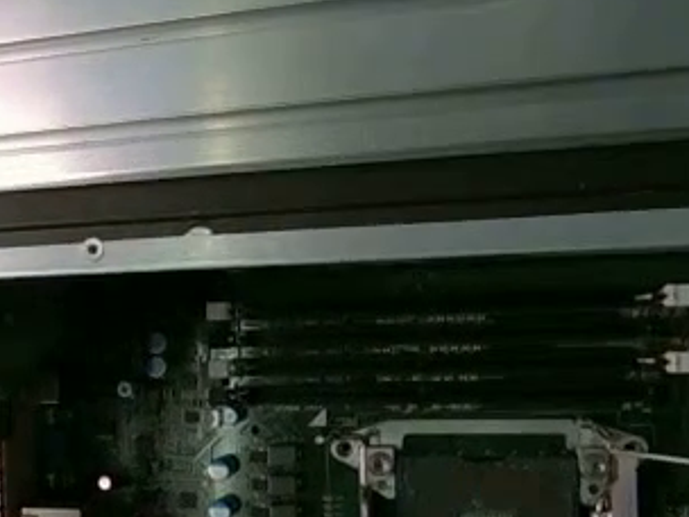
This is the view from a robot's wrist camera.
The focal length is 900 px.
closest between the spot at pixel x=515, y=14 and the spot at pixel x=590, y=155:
spot at pixel x=590, y=155
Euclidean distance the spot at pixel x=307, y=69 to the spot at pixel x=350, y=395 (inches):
4.8
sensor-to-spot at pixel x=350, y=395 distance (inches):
12.2
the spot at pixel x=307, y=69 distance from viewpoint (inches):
13.3
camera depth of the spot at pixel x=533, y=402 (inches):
11.9
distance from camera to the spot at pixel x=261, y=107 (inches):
13.4
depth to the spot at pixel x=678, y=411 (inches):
11.7
